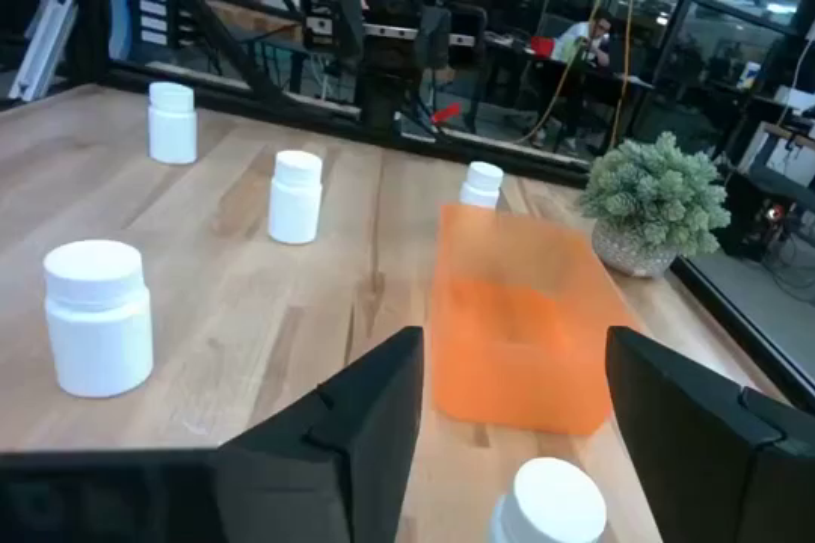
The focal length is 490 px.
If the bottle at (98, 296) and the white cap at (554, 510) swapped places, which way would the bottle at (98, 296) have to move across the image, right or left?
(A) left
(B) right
B
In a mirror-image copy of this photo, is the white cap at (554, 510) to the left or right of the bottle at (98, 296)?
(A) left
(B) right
A
